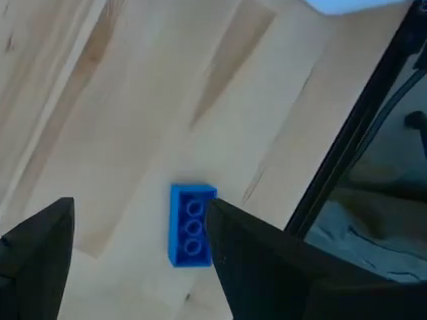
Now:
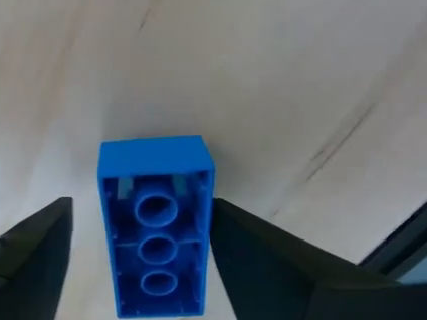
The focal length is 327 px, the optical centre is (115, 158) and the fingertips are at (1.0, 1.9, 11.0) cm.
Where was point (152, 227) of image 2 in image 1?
[193, 216]
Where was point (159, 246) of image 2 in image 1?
[194, 226]
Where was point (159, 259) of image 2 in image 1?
[194, 232]
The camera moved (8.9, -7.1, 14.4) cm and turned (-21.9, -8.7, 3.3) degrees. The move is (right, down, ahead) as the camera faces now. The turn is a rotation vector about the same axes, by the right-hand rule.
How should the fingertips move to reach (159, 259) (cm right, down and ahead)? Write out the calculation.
Match in image 1: (194, 232)
Lens distortion: small
Without the rotation = (194, 232) rotated by (21.9, 8.7, -3.3) degrees = (249, 99)
Disparity in y = 99 - 259 = -160 px
Pixels from centre = 99 - 158 = -59 px
Depth = (focal length * move down - pixels from centre * move ahead) / disparity = (327 * (-7.1) - (-59) * 14.4) / (-160) = (-2321.7 - (-849.6)) / (-160) = -1472.1 / (-160) = 9.2 cm
Right of the camera = (x - centre x) * depth / focal length = (159 - 115) * 9.2 / 327 = 1.2 cm
Down from the camera = (y - centre y) * depth / focal length = (259 - 158) * 9.2 / 327 = 2.8 cm
Offset = (right, down, depth) - fingertips = (1.2, 2.8, 9.2) - (1.0, 1.9, 11.0) = (0.2, 0.9, -1.8) cm
If I closed now, would that point be between the fingertips? yes
